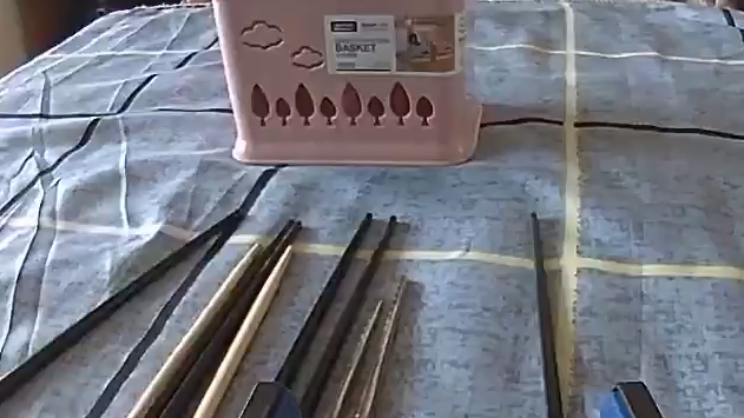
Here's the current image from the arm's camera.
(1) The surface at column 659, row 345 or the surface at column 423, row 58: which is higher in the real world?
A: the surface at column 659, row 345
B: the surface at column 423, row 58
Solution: B
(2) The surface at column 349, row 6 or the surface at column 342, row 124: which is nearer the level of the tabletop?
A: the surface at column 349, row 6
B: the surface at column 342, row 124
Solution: B
